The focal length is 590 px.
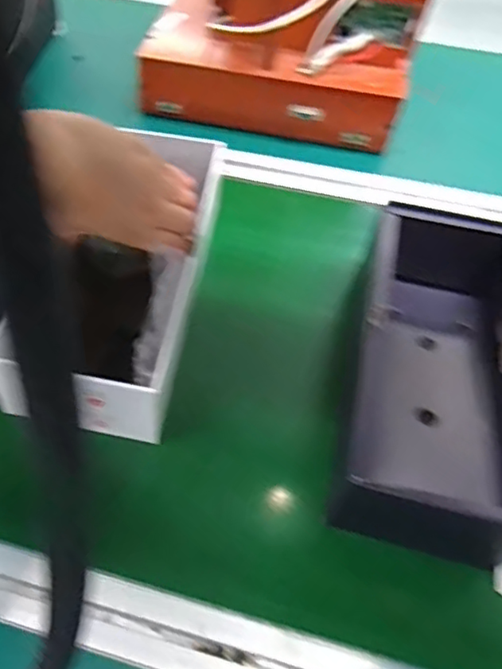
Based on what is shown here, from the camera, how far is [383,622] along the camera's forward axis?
1.452ft

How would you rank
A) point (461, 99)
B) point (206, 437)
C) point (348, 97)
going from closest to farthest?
point (206, 437)
point (348, 97)
point (461, 99)

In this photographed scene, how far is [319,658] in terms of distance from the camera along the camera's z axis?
361 millimetres

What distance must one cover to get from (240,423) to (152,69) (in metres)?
0.380

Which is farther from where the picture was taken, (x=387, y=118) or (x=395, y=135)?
(x=395, y=135)

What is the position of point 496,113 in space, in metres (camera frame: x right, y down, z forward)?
(0.399, -0.367, 1.068)

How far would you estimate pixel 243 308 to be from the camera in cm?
53.5

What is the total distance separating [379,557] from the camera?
1.473 ft

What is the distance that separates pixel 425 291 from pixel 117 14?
0.603 m

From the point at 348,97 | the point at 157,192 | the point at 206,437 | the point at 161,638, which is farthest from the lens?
the point at 348,97

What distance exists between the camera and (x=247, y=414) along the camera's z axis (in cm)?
48.2

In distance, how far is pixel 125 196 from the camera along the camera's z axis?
40.2 cm

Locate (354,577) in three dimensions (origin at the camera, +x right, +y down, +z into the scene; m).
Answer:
(0.075, 0.181, 0.452)

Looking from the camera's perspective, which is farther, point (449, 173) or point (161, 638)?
point (449, 173)

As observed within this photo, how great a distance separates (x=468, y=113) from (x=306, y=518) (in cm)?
84.0

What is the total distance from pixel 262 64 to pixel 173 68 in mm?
91

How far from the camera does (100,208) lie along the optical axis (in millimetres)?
391

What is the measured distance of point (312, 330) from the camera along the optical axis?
534 millimetres

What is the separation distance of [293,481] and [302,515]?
26mm

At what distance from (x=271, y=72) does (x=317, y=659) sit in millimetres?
524

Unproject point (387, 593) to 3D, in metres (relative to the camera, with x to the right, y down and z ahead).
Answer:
(0.096, 0.188, 0.445)

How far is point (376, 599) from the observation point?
17.56 inches

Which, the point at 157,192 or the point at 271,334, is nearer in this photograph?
the point at 157,192
